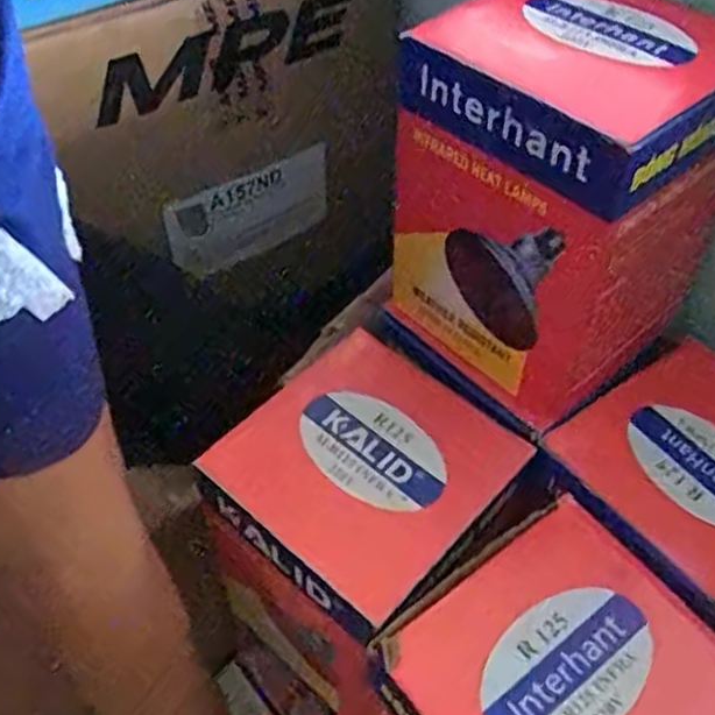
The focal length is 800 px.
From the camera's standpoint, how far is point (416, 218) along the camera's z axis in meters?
0.394

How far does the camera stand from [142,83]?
47.3 centimetres

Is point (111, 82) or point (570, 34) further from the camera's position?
point (111, 82)

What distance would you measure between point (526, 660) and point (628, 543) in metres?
0.074

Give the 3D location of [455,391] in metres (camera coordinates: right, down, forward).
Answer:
(0.051, 0.018, 0.418)

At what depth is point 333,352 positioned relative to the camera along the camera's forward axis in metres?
0.432

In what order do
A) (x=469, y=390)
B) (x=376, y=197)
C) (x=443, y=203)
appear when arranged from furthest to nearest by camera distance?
1. (x=376, y=197)
2. (x=469, y=390)
3. (x=443, y=203)

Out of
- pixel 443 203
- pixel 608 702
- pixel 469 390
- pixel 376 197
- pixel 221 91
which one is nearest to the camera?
pixel 608 702

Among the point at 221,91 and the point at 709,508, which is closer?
the point at 709,508

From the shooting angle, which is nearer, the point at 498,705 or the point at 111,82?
the point at 498,705

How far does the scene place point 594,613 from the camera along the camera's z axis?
34.3 centimetres

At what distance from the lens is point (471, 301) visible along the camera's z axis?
1.302 feet

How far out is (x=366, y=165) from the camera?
1.929 feet

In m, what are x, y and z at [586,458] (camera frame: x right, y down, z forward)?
(0.113, 0.050, 0.395)

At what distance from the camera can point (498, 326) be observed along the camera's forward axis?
0.392 m

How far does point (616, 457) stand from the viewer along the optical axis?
0.396 metres

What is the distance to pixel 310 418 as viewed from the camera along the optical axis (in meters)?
0.406

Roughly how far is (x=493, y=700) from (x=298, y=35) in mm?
415

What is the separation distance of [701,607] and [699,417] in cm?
10.4

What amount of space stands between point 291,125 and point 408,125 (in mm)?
218

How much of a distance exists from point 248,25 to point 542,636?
0.389m

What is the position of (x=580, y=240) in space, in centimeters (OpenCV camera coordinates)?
(9.2, -4.8, 32.8)

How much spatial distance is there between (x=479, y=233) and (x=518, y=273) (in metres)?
0.026
